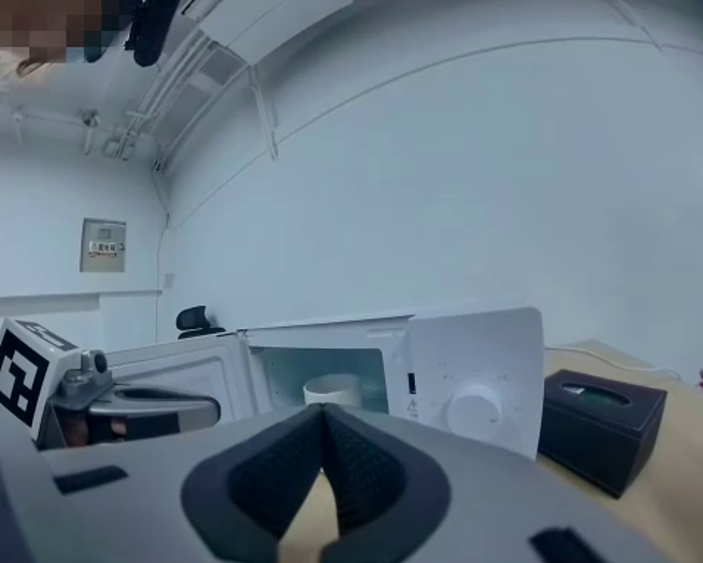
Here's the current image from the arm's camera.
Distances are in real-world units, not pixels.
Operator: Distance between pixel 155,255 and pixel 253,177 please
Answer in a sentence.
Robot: The straight-line distance between pixel 155,255 and pixel 253,177 is 171 centimeters.
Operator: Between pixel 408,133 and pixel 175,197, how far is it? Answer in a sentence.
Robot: The distance from pixel 175,197 to pixel 408,133 is 260 centimeters.
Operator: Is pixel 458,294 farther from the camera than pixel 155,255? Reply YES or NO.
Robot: NO
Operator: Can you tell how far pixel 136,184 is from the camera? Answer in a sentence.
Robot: In camera coordinates, pixel 136,184 has a depth of 188 centimeters.
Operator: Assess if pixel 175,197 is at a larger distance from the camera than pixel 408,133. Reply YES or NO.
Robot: YES
